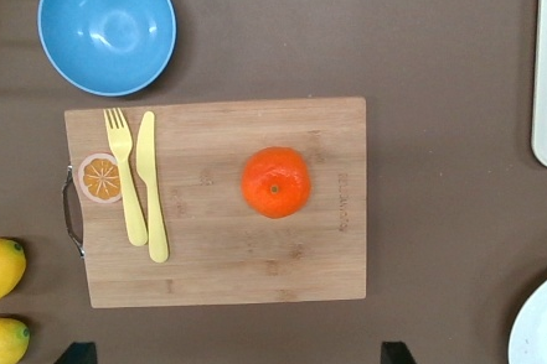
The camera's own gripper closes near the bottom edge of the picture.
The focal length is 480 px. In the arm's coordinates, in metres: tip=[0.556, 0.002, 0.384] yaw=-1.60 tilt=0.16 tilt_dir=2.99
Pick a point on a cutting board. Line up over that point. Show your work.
Cutting board: at (235, 255)
Going straight down, the gripper lands at: (267, 144)
Error right in the picture ~ -0.040 m
Error up in the picture ~ -0.131 m
Picture right, in the arm's axes = (cos(yaw), sin(yaw)) = (cos(-1.60), sin(-1.60)) = (-0.029, -1.000)
Picture up, in the arm's axes = (-sin(yaw), cos(yaw)) = (1.000, -0.029)
Move = error right * picture right + error up * picture up = -0.040 * (-0.029, -1.000) + (-0.131) * (1.000, -0.029) = (-0.130, 0.044) m
Target = tip + move = (0.556, 0.002) + (-0.130, 0.044) = (0.426, 0.046) m
Distance to move = sqrt((-0.130)**2 + 0.044**2) = 0.137 m
Lined up already (within 0.02 m)? 0.137 >= 0.02, so no
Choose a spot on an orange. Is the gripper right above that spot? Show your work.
Orange: at (275, 181)
Going straight down, the gripper lands at: (267, 144)
Error right in the picture ~ 0.010 m
Error up in the picture ~ -0.027 m
Picture right, in the arm's axes = (cos(yaw), sin(yaw)) = (cos(-1.60), sin(-1.60)) = (-0.029, -1.000)
Picture up, in the arm's axes = (-sin(yaw), cos(yaw)) = (1.000, -0.029)
Move = error right * picture right + error up * picture up = 0.010 * (-0.029, -1.000) + (-0.027) * (1.000, -0.029) = (-0.027, -0.009) m
Target = tip + move = (0.556, 0.002) + (-0.027, -0.009) = (0.529, -0.007) m
Distance to move = sqrt((-0.027)**2 + (-0.009)**2) = 0.028 m
Lined up (within 0.02 m)? 0.028 >= 0.02, so no
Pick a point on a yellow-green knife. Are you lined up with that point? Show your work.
Yellow-green knife: at (146, 147)
Going straight down, the gripper lands at: (267, 144)
Error right in the picture ~ -0.133 m
Error up in the picture ~ -0.002 m
Picture right, in the arm's axes = (cos(yaw), sin(yaw)) = (cos(-1.60), sin(-1.60)) = (-0.029, -1.000)
Picture up, in the arm's axes = (-sin(yaw), cos(yaw)) = (1.000, -0.029)
Move = error right * picture right + error up * picture up = -0.133 * (-0.029, -1.000) + (-0.002) * (1.000, -0.029) = (0.002, 0.133) m
Target = tip + move = (0.556, 0.002) + (0.002, 0.133) = (0.558, 0.135) m
Distance to move = sqrt(0.002**2 + 0.133**2) = 0.133 m
Lined up (within 0.02 m)? 0.133 >= 0.02, so no
